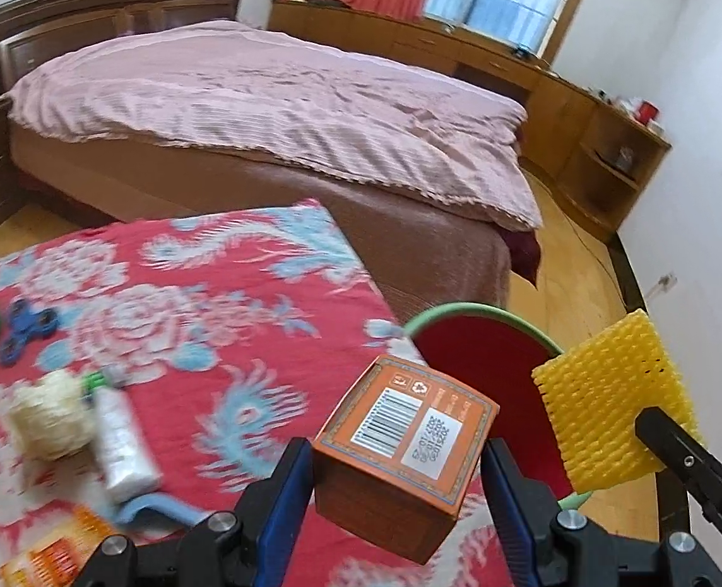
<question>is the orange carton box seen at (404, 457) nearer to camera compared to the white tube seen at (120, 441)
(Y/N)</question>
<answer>Y</answer>
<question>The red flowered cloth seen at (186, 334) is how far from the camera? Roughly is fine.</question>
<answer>11 inches</answer>
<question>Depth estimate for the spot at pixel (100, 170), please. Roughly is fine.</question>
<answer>37 inches</answer>
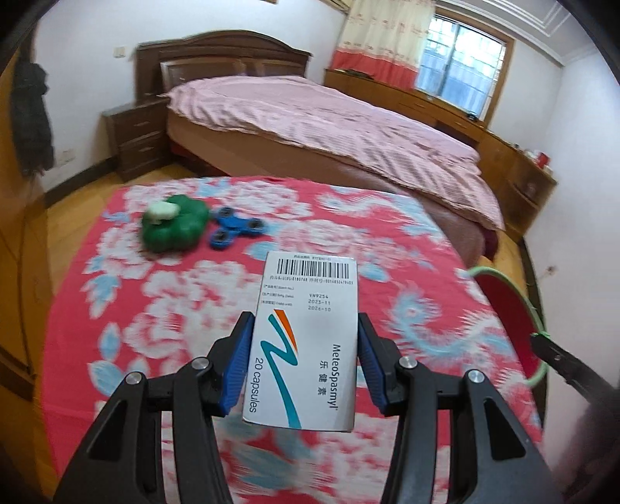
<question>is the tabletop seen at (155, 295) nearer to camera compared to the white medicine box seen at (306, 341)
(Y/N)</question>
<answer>N</answer>
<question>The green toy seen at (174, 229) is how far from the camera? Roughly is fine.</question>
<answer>9 inches</answer>
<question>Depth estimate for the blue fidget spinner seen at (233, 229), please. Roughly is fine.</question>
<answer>11 inches</answer>
